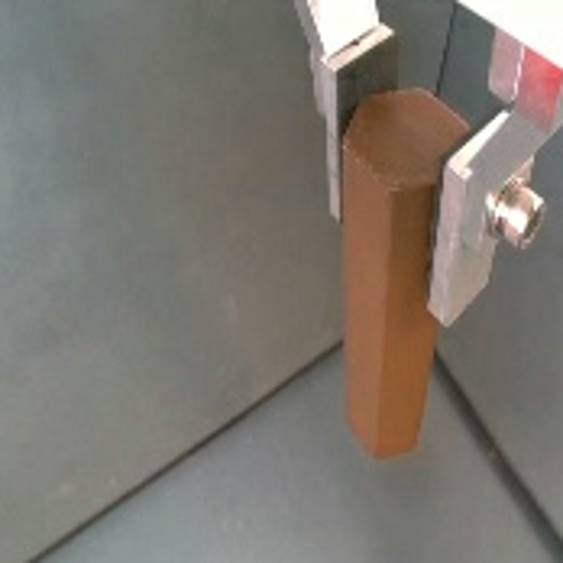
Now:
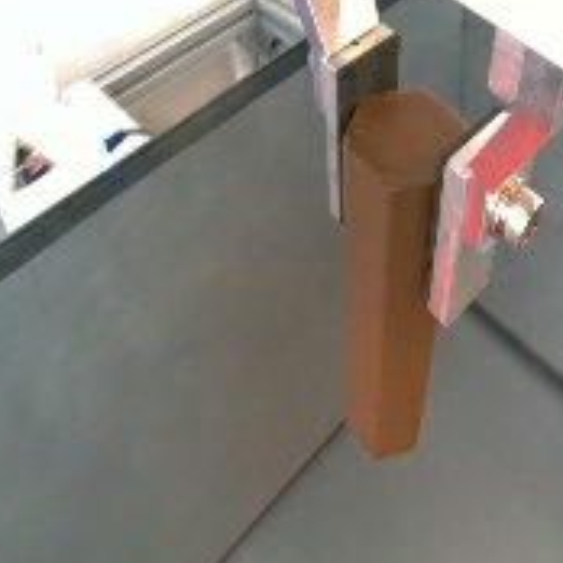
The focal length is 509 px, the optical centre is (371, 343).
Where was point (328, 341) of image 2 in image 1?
[158, 335]
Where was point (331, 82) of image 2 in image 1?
moved
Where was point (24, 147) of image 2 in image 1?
out of view
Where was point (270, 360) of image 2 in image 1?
[44, 346]
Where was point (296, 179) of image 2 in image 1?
[125, 65]
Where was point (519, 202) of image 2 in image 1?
moved
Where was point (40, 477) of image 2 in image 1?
out of view
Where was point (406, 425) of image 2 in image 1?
moved
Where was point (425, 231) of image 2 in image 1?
moved
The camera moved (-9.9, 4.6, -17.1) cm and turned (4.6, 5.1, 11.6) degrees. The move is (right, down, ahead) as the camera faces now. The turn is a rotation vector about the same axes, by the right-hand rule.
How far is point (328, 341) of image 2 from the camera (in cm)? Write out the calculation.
Match in image 1: (158, 335)
Lens distortion: small
Without the rotation = (158, 335) rotated by (-4.6, -5.1, -11.6) degrees = (109, 426)
Parallax in x = 109 - 328 = -219 px
Pixels from centre = 109 - 371 = -262 px
Depth = (focal length * move right - pixels from centre * move ahead) / parallax = (509 * (-9.9) - (-262) * (-17.1)) / (-219) = (-5039.1 - 4480.2) / (-219) = -9519.3 / (-219) = 43.5 cm
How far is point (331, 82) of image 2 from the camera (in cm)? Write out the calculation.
Match in image 1: it moved, so can't triangulate
Estimated depth ~ 13.0 cm
